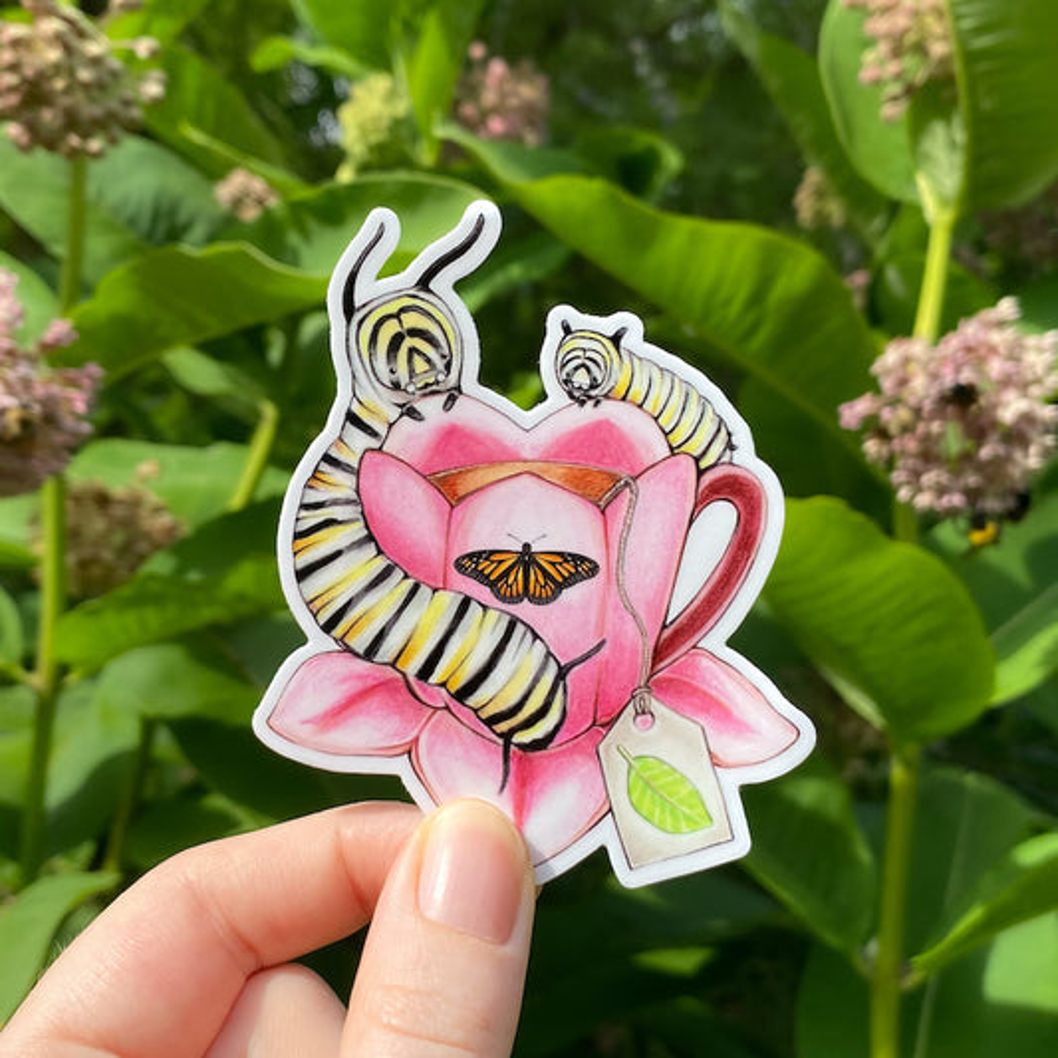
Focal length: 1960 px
How far is it from the broad green leaf at (727, 312) over to the plant stem at (50, 570)?
Approximately 0.220m
In this picture, how far from the camera is the plant stem at (50, 570)?
Approximately 0.601m
